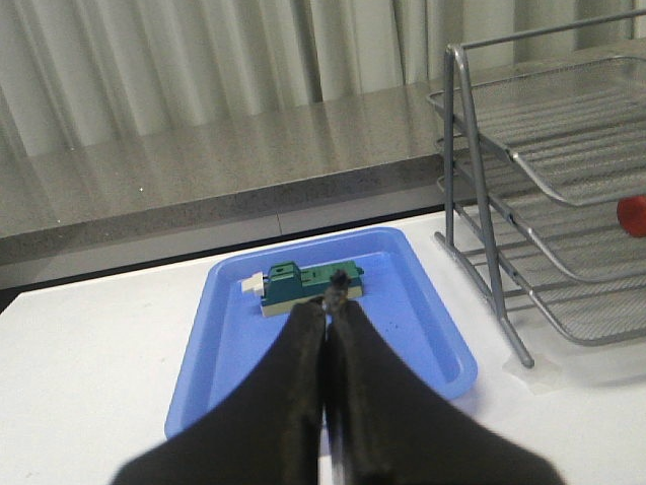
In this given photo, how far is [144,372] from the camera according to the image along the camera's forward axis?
0.521 meters

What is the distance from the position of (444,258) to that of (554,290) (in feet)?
0.479

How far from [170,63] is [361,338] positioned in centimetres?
116.8

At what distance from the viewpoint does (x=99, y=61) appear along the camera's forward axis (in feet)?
3.704

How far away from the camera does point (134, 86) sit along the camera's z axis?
1129mm

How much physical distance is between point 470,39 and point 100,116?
2.990 feet

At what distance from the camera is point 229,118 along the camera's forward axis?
3.952 feet

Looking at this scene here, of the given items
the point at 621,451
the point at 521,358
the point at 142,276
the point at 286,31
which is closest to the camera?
the point at 621,451

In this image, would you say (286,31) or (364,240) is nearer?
(364,240)

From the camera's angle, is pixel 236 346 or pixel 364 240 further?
pixel 364 240

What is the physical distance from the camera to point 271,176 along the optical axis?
29.16 inches

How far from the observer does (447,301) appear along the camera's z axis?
20.92 inches

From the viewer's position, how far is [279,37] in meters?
1.132

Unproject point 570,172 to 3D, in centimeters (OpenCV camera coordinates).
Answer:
(19.6, -5.5, 39.7)

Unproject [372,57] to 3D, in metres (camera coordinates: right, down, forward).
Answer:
(0.117, -0.436, 1.164)

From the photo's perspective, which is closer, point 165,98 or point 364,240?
point 364,240

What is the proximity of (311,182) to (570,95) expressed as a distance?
343mm

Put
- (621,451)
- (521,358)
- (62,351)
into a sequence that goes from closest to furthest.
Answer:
(621,451) < (521,358) < (62,351)

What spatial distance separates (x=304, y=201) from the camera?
714 millimetres

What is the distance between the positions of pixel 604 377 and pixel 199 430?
42.8cm

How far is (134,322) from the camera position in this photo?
2.007 ft

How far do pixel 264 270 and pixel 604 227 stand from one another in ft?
1.328

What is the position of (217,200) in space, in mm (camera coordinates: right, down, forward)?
(-149, -59, 704)
